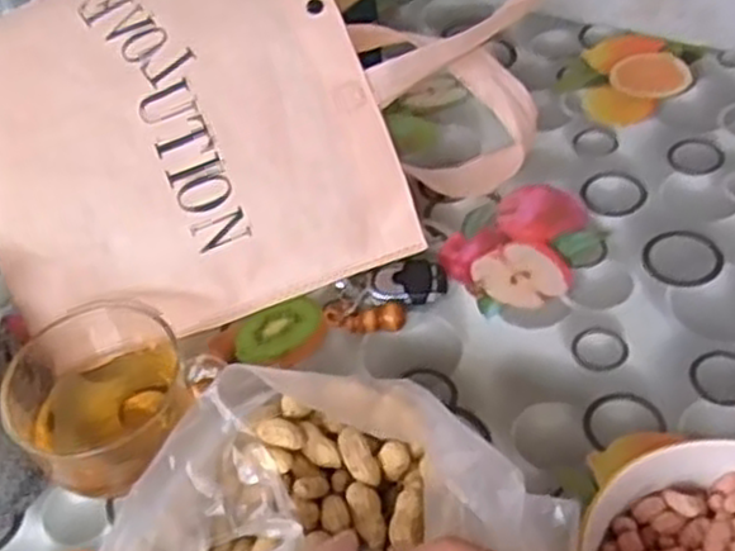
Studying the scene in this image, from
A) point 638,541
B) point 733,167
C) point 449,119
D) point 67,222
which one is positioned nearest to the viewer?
point 638,541

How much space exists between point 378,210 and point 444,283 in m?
0.066

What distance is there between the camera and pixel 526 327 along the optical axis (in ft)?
1.948

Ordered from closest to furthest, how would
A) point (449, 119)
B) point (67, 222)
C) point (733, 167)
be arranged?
1. point (67, 222)
2. point (733, 167)
3. point (449, 119)

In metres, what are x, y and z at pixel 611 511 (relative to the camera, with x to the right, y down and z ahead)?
(0.115, 0.112, 0.452)

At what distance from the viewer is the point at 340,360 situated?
1.949ft

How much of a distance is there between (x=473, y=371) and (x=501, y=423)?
39mm

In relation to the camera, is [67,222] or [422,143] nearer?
[67,222]

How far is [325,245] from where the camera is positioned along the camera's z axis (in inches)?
23.19

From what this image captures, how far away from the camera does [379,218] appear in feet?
1.952

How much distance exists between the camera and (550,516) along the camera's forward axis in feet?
1.354

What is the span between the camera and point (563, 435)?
530mm

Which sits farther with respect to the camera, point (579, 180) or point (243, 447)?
point (579, 180)

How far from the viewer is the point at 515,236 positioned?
2.103 ft

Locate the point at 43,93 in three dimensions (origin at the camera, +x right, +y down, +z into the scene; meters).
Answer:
(-0.208, -0.117, 0.587)

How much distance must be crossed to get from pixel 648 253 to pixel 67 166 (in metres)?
0.369

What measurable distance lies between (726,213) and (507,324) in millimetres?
164

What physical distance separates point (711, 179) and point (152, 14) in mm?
389

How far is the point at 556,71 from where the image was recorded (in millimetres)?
754

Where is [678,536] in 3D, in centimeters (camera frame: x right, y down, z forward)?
(14.1, 11.9, 43.7)

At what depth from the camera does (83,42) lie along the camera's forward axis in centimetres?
60.5

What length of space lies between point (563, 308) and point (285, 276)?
175mm

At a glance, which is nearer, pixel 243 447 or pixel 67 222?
pixel 243 447
